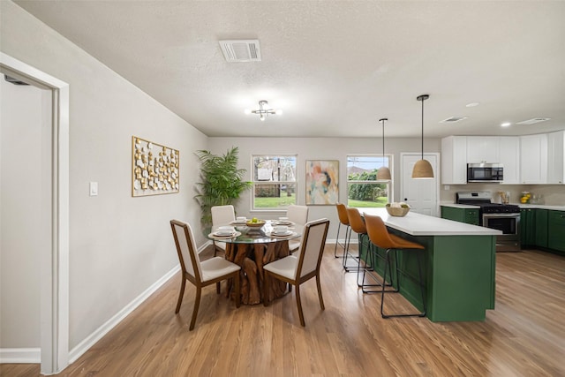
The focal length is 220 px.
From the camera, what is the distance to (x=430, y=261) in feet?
7.07

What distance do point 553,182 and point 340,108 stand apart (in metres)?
4.90

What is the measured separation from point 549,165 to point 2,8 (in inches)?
305

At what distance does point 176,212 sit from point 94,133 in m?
1.76

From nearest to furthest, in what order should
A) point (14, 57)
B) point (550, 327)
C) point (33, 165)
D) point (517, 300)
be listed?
point (14, 57)
point (33, 165)
point (550, 327)
point (517, 300)

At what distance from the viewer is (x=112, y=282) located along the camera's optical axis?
2088mm

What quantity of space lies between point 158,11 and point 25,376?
2.59 metres

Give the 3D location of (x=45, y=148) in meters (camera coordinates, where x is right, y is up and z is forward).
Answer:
(-1.64, 0.27, 1.55)

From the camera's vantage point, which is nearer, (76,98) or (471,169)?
(76,98)

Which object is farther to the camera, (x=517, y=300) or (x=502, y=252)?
(x=502, y=252)

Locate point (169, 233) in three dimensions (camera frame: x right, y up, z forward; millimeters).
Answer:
(-1617, -642, 3197)

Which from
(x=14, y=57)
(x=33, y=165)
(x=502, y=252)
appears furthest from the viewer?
(x=502, y=252)

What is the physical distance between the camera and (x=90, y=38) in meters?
1.63

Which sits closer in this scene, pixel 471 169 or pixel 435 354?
pixel 435 354

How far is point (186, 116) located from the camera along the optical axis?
3.46 metres

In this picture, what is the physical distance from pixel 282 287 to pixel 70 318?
1.87m

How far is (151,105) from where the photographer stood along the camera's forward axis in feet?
8.94

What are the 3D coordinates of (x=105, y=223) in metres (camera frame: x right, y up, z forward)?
(-1.59, -0.32, 2.02)

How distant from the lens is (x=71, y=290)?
66.1 inches

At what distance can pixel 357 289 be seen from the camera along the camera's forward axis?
2.82m

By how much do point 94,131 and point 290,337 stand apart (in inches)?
95.0

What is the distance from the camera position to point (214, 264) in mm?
2393

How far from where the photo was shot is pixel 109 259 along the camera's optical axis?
6.76 feet
